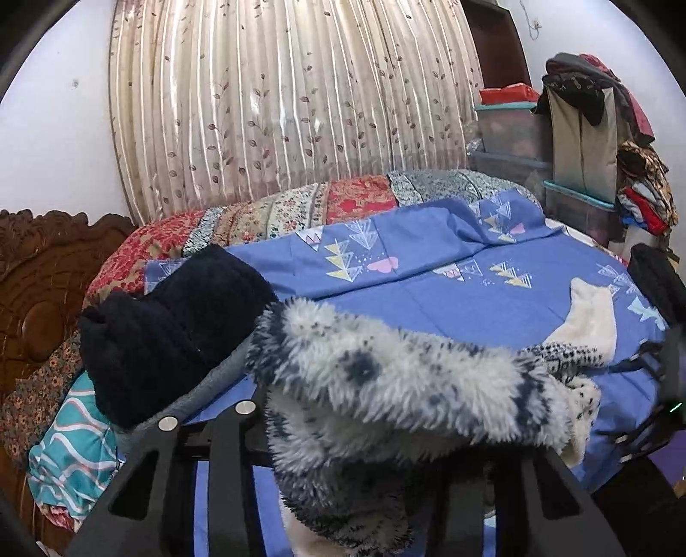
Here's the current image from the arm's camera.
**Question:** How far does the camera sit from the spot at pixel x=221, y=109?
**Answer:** The depth at the spot at pixel x=221, y=109 is 100.6 centimetres.

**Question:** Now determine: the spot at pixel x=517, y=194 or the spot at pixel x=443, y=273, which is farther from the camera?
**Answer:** Measured from the camera, the farther of the spot at pixel x=517, y=194 and the spot at pixel x=443, y=273 is the spot at pixel x=517, y=194.

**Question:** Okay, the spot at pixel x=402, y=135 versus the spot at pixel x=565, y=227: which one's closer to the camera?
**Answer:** In the comparison between the spot at pixel x=402, y=135 and the spot at pixel x=565, y=227, the closer to the camera is the spot at pixel x=565, y=227.

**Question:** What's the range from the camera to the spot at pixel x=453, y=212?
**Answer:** The distance between the lens and the spot at pixel x=453, y=212 is 74.2 centimetres.

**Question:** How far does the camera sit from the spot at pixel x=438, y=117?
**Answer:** The camera's distance to the spot at pixel x=438, y=117 comes out to 122.9 centimetres.

